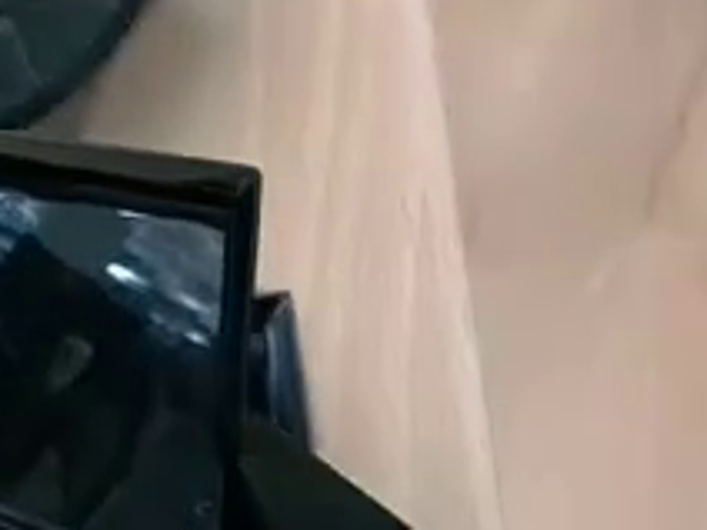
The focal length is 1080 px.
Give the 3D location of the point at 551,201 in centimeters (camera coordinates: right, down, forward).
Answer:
(6.3, -2.1, 38.9)

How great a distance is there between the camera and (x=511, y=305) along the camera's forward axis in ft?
1.20

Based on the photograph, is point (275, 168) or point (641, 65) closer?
point (275, 168)

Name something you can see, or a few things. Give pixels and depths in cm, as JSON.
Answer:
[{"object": "glossy black square plate", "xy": [15, 358], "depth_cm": 11.8}]

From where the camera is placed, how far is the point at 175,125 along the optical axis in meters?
0.22

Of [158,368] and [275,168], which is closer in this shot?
[158,368]

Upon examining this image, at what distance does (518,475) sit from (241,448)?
0.25 metres

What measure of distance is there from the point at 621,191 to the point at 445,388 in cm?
22.2

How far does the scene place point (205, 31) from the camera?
0.23 m

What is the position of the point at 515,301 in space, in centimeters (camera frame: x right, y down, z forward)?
(4.9, 1.2, 36.7)

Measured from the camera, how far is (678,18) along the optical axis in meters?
0.43

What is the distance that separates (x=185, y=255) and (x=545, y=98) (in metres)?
0.32

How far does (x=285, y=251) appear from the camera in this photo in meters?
0.20

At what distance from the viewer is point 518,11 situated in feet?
1.43

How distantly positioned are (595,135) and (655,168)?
2.3 cm

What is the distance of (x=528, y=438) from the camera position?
342mm

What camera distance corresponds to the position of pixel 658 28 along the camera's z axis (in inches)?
16.98
